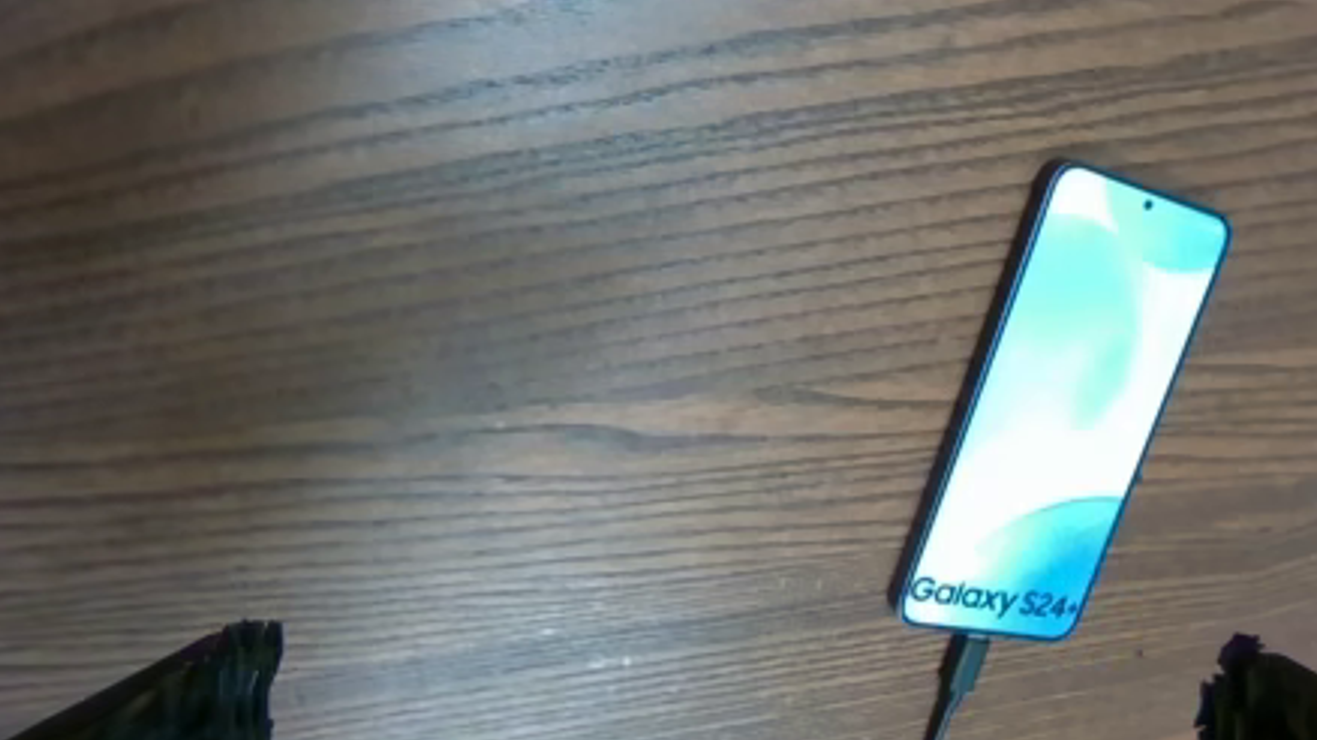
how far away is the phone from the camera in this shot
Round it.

That's 31 cm.

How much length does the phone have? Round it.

around 16 cm

